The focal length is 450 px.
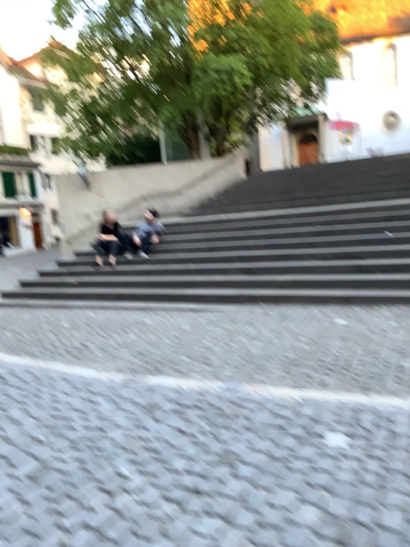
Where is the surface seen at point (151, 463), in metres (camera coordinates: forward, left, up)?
(2.48, 0.29, -1.07)

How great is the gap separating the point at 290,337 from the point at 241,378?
1234 mm

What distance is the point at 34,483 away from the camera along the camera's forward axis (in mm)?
2445

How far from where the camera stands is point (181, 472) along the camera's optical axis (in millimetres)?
2371

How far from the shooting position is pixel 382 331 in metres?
4.52

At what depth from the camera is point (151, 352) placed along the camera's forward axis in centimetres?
450

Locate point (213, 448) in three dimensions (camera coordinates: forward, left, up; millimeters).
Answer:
(2582, -54, -1029)

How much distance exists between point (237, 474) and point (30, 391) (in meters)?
2.27

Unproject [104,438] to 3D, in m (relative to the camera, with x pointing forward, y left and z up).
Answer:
(2.84, 0.62, -1.07)

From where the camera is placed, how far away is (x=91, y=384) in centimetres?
381

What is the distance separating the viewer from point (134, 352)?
14.8 ft

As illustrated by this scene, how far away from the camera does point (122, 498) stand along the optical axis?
2.22 m

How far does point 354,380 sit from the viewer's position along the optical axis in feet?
11.8

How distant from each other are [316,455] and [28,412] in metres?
2.18

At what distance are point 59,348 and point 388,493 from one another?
3565 millimetres

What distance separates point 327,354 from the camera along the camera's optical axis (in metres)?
4.25

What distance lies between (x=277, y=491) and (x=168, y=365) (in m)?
2.13
